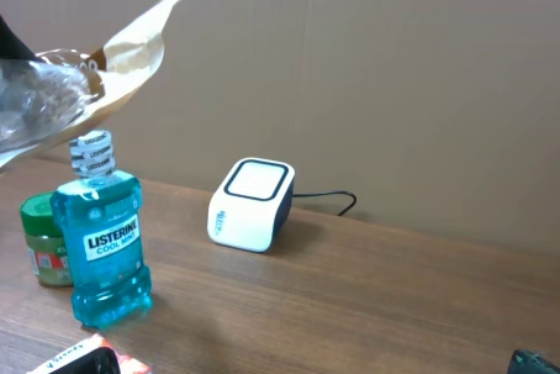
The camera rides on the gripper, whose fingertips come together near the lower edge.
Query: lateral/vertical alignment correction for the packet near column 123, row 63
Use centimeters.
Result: 10.1 cm to the left, 6.0 cm up.
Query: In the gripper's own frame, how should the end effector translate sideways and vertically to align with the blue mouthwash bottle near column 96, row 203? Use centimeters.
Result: 17.8 cm to the left, 5.0 cm down.
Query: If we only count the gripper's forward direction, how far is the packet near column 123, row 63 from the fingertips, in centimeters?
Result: Approx. 15.3 cm.
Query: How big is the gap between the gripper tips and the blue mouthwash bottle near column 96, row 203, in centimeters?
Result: Approx. 29.4 cm.
